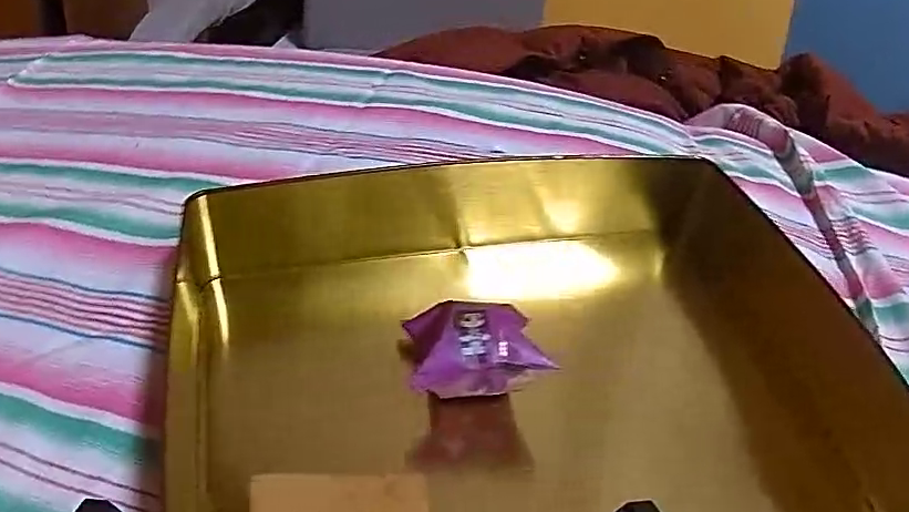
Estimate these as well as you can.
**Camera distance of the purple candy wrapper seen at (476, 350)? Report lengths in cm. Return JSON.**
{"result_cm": 25}

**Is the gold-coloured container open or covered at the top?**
Open at the top

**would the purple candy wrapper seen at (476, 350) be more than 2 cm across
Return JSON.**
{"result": true}

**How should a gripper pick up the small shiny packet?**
Grip it gently by its sides and lift it straight up so the thin wrapping doesn't get crushed or torn.

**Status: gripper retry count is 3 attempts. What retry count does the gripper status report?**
3 attempts

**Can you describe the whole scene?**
A shiny gold-coloured tray with raised sides sits on a striped cloth in pink, green and white, with a small purple packet inside it. A flat tan or orange piece is partly visible at the bottom edge of the view. Behind the cloth there is some crumpled reddish-brown fabric and panels of grey, yellow and blue.

